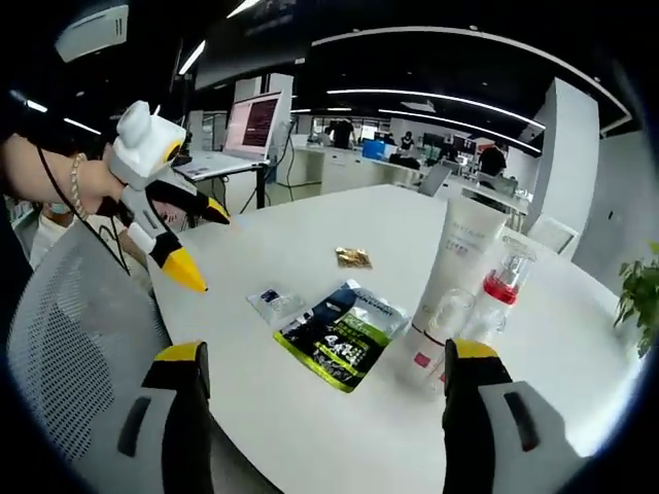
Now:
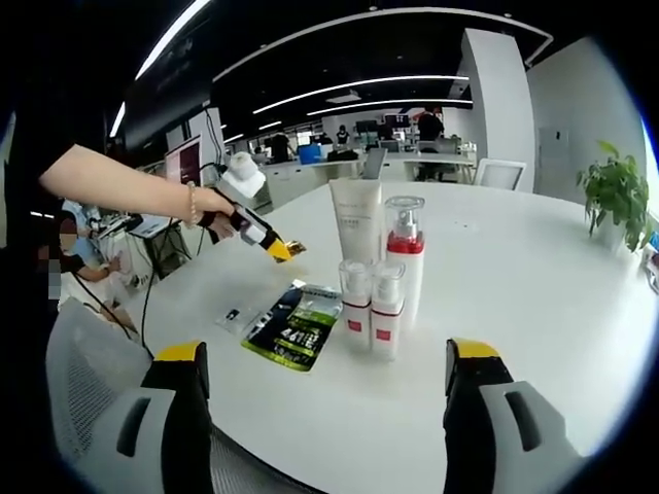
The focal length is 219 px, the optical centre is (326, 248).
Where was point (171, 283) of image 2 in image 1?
[204, 235]
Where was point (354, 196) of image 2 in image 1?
[472, 221]
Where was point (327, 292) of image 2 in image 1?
[383, 305]
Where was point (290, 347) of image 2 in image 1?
[332, 358]
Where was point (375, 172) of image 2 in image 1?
[432, 188]
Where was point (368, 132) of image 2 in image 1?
[432, 146]
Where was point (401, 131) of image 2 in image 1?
[464, 156]
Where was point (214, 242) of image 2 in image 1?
[259, 206]
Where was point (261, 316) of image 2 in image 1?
[304, 310]
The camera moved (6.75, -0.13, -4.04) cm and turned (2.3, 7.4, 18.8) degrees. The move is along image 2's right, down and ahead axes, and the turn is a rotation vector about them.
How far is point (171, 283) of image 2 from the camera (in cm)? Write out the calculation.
Match in image 1: (204, 235)
Lens distortion: too large to triangulate
Depth by eye: about 46.3 cm
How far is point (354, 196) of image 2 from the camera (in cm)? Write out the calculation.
Match in image 1: (472, 221)
Lens distortion: too large to triangulate
Depth by eye: about 22.0 cm
